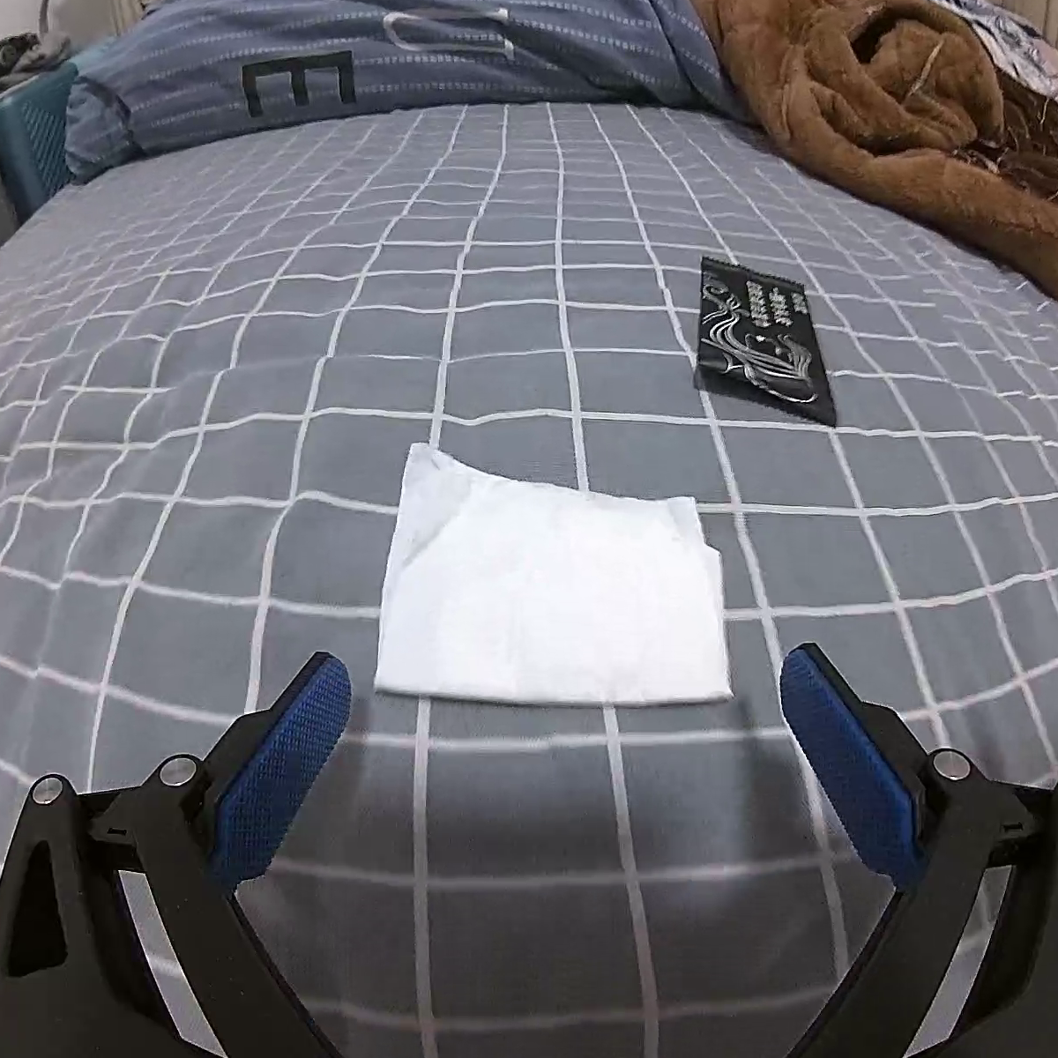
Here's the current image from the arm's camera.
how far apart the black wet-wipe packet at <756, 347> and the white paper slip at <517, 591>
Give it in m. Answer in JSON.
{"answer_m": 0.147}

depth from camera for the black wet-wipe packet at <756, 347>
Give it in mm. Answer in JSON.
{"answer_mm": 214}

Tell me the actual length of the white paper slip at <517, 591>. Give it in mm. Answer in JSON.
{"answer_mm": 97}

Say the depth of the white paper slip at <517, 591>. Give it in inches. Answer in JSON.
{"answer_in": 5.9}

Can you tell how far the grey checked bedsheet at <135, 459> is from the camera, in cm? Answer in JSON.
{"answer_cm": 16.8}

